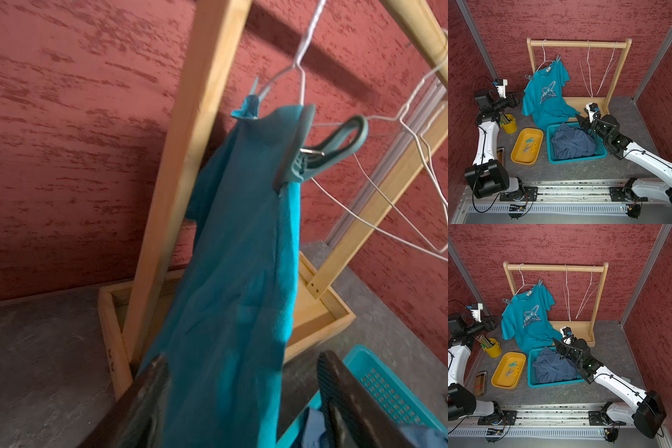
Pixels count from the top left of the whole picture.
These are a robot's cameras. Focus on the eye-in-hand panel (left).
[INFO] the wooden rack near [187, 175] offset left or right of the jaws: 4.9 cm left
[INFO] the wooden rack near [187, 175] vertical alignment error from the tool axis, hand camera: 2.4 cm up
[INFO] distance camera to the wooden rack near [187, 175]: 21.7 cm
